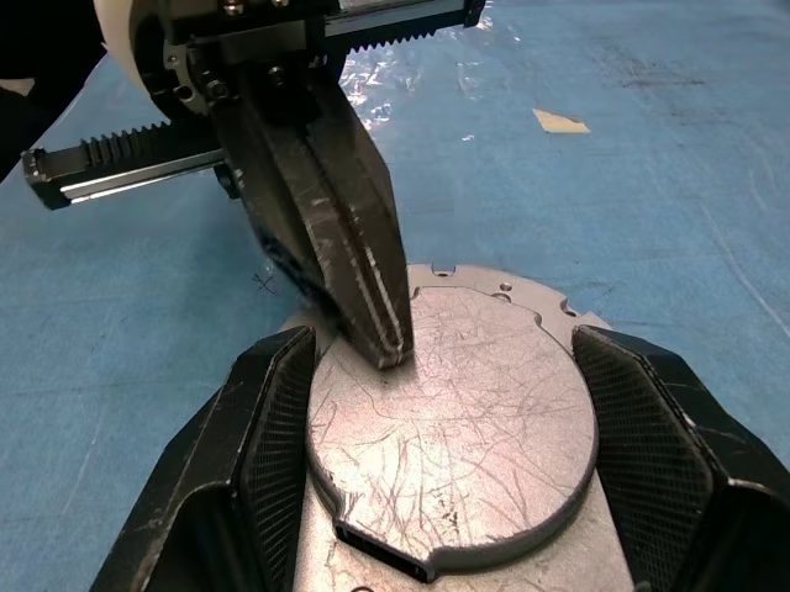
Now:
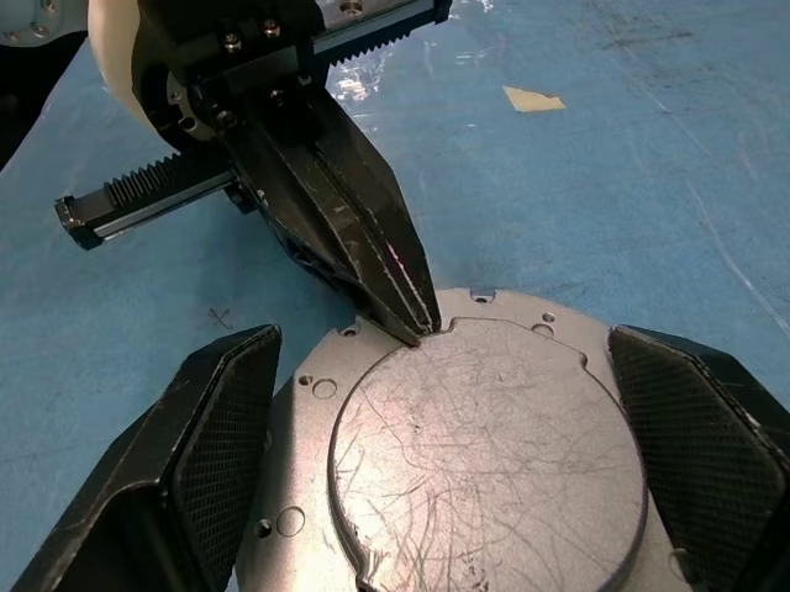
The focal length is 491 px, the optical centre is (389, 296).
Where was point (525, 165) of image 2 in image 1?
[554, 178]
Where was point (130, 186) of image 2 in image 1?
moved
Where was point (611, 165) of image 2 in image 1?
[633, 186]
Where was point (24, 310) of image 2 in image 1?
[68, 259]
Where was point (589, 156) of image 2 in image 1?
[613, 175]
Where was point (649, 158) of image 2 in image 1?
[668, 183]
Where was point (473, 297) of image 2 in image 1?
moved
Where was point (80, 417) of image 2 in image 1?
[125, 359]
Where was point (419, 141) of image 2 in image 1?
[454, 147]
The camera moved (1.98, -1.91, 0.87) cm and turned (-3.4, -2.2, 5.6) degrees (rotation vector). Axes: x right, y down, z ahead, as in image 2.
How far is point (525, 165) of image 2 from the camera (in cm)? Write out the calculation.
Match in image 1: (554, 178)
Lens distortion: small
Corrected for the turn = (554, 178) rotated by (3.4, 2.2, -5.6) degrees = (564, 128)
Disparity in x = 564 - 525 = 39 px
Pixels from centre = 564 - 389 = 175 px
Depth = (focal length * move right - pixels from centre * move ahead) / disparity = (491 * 1.98 - 175 * 0.87) / 39 = (972.18 - 152.25) / 39 = 819.93 / 39 = 21.0 cm
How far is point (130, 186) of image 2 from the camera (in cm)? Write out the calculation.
Match in image 1: it moved, so can't triangulate
Depth ≈ 12.2 cm
